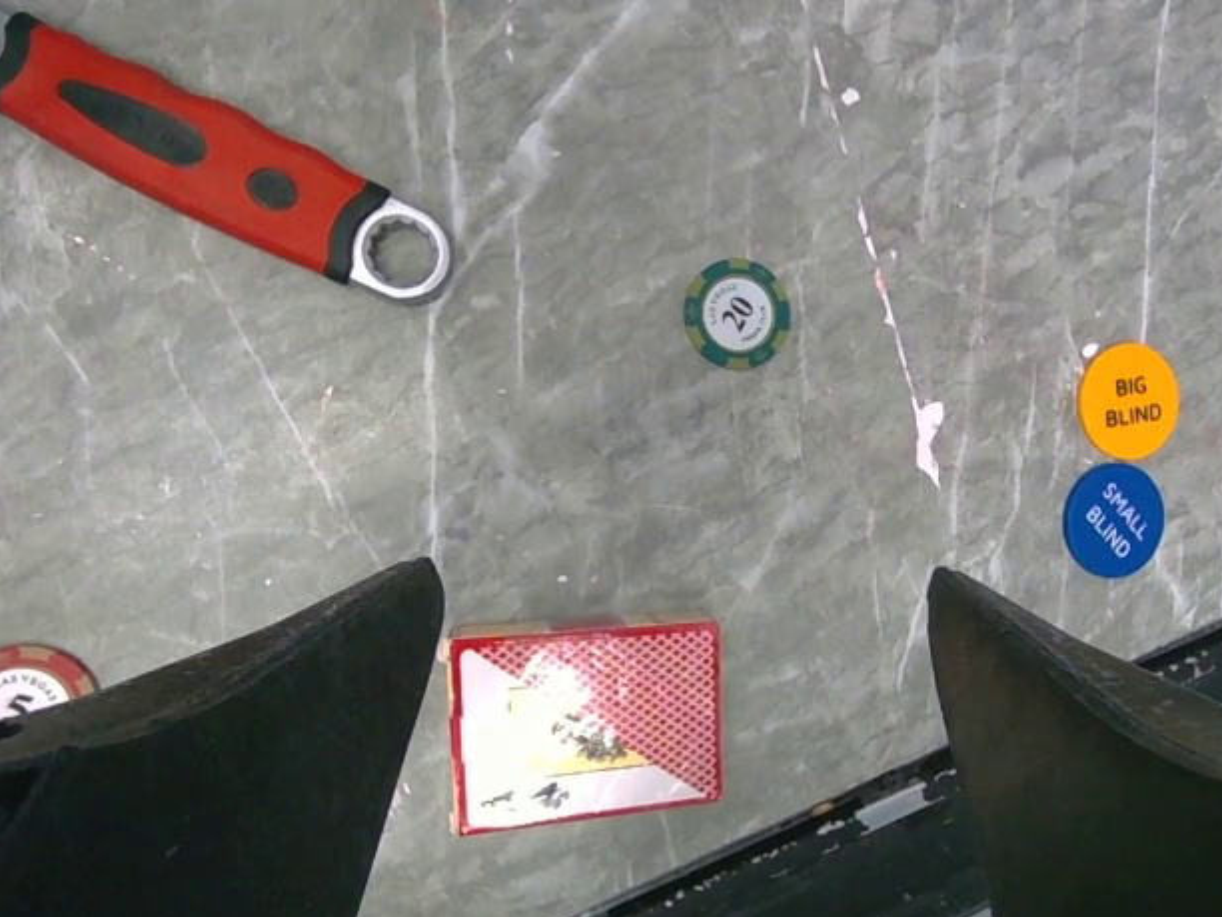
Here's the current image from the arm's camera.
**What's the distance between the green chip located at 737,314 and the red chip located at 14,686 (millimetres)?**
260 millimetres

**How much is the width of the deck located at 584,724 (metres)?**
0.091 metres

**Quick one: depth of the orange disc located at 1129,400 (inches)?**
14.2 inches

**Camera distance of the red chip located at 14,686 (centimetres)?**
26.0 centimetres

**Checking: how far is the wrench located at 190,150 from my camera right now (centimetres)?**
25.4 centimetres

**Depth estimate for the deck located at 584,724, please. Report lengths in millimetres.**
288 millimetres

